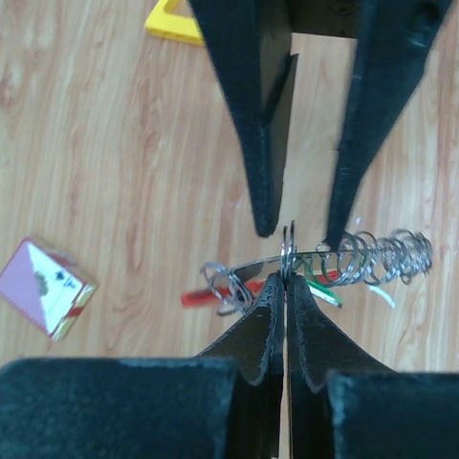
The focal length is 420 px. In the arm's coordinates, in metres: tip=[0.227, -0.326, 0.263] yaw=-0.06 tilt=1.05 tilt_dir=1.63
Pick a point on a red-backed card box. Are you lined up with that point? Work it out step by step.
Red-backed card box: pixel (42, 284)
Where the gripper would land if it went straight down: (340, 290)
Offset right in the image ≈ -0.298 m
Offset up in the image ≈ 0.003 m
Image right, in the arm's axes = (cos(yaw), sin(yaw)) = (cos(-0.06), sin(-0.06)) = (0.998, -0.060)
Image up, in the arm's axes = (-sin(yaw), cos(yaw)) = (0.060, 0.998)
Move = offset right * image right + offset up * image up = -0.298 * (0.998, -0.060) + 0.003 * (0.060, 0.998) = (-0.297, 0.021) m
Target = tip + move = (0.227, -0.326) + (-0.297, 0.021) = (-0.070, -0.305) m
Length of the move = sqrt((-0.297)^2 + 0.021^2) = 0.298 m
Lined up (within 0.02 m)? 0.298 >= 0.02, so no
